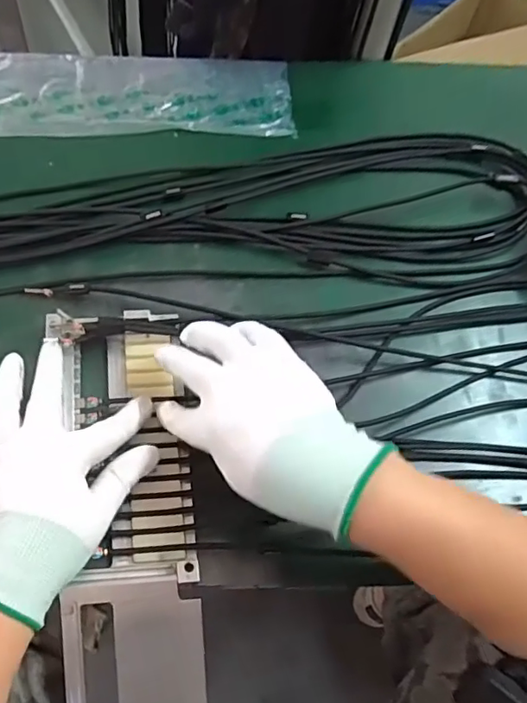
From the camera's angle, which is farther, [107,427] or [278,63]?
[278,63]

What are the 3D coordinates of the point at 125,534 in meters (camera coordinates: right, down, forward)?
(-0.092, 0.122, 0.346)

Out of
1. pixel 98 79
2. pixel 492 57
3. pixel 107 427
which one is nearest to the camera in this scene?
pixel 107 427

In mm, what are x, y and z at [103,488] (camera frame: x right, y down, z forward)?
(-102, 88, 332)

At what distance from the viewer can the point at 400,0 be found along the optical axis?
1.869ft

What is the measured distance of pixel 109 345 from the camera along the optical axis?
416mm

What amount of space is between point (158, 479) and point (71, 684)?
0.139 meters

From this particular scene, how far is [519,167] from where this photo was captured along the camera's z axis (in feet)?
1.829

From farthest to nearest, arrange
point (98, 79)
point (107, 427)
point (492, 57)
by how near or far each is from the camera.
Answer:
point (492, 57), point (98, 79), point (107, 427)

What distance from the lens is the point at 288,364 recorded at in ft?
1.138

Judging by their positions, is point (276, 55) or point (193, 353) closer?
point (193, 353)

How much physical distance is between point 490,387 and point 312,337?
0.463 feet

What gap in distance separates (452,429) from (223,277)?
8.41 inches

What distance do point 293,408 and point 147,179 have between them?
0.277 m

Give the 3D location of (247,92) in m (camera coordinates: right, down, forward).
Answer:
(-0.021, -0.234, 0.567)

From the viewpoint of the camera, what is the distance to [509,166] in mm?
561

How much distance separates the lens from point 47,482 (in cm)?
31.9

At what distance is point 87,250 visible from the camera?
45.6cm

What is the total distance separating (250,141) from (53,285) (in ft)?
0.760

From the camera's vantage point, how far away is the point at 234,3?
571 millimetres

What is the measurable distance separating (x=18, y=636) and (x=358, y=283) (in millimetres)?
356

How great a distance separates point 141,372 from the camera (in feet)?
1.339
